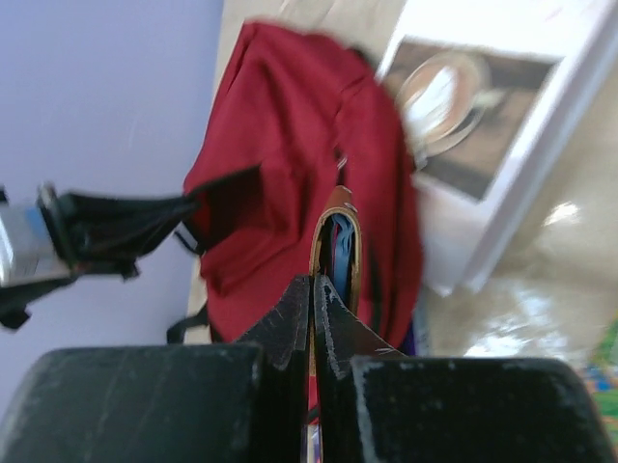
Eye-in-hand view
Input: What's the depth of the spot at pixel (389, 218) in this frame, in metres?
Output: It's 0.271 m away.
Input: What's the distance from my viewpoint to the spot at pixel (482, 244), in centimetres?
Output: That's 26.0 cm.
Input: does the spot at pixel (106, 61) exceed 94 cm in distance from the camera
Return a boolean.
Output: false
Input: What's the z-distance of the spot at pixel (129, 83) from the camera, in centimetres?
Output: Approximately 63.1 cm.
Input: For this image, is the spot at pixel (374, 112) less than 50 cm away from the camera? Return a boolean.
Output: true
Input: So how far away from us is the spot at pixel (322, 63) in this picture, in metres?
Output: The spot at pixel (322, 63) sits about 0.350 m away.
